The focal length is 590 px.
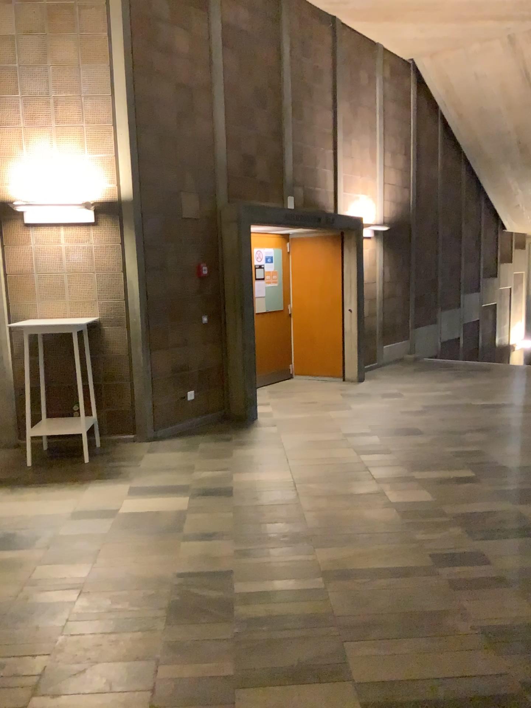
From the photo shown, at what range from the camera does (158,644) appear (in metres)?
2.47

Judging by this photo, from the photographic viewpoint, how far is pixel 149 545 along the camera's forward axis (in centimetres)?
336

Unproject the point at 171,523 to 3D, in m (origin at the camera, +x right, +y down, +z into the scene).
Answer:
(-0.58, 1.10, 3.65)

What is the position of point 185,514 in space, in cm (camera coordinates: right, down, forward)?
(-51, 108, 378)

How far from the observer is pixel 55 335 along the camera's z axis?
4.98 meters

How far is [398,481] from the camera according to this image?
4266mm

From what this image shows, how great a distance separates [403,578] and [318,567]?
439 millimetres

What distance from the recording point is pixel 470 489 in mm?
4047

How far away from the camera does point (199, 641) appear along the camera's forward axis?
97.9 inches

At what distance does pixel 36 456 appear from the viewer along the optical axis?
191 inches

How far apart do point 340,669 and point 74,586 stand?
139 cm

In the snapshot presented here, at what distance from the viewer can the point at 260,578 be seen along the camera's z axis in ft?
9.79

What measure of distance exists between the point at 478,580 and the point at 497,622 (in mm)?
335

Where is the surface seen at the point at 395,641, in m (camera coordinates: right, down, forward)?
(0.55, 1.23, 2.44)

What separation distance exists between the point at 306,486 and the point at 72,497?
5.41 feet

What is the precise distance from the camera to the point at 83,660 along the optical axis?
237 cm
